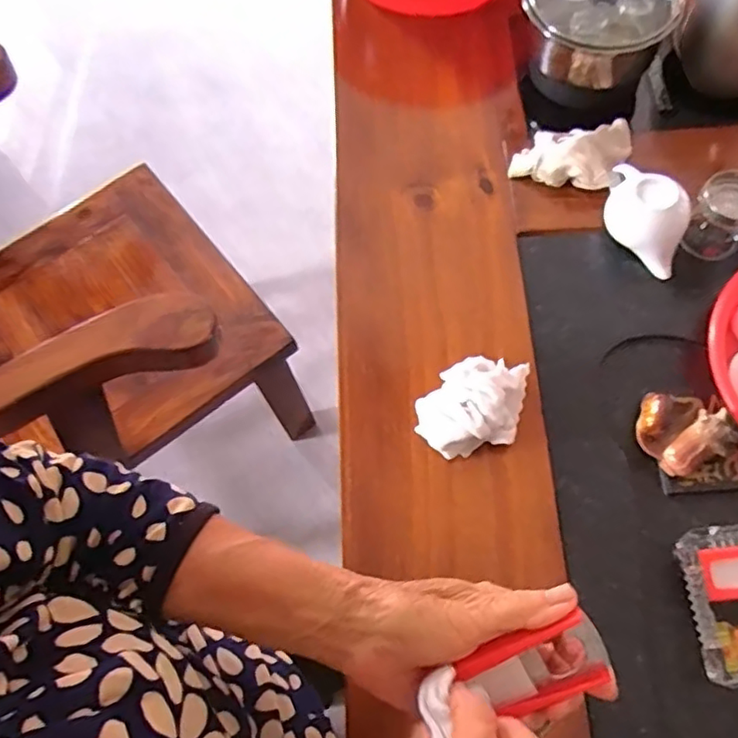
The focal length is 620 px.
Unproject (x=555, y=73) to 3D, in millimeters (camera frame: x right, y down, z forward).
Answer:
(214, -335, 720)

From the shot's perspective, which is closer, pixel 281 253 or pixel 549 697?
pixel 549 697

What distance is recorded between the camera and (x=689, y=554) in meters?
0.48

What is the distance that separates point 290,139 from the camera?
1814 mm

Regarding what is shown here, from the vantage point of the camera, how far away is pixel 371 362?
599mm

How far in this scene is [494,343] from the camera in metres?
0.60

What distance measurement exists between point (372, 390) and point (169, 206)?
0.75m

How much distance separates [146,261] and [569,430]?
83.1cm

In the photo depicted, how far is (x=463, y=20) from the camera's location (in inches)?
31.87

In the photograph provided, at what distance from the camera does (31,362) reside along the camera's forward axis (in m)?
0.70

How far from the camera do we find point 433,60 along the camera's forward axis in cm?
82.9

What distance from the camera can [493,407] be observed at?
528 millimetres

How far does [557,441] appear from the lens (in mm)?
555

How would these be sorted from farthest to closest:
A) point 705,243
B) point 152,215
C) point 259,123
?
point 259,123 > point 152,215 > point 705,243

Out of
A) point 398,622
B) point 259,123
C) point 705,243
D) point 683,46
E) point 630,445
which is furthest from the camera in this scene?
point 259,123

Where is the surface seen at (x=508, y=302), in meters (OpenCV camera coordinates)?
(0.140, -0.065, 0.614)

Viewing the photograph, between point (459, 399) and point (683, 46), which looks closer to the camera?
point (459, 399)

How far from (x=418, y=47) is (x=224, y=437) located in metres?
0.84

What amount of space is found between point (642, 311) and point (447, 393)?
0.23 metres

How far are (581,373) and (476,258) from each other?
0.16 metres

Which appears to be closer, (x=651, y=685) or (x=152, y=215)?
(x=651, y=685)

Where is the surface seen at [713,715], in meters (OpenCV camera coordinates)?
(0.274, 0.275, 0.454)

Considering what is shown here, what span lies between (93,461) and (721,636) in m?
0.47
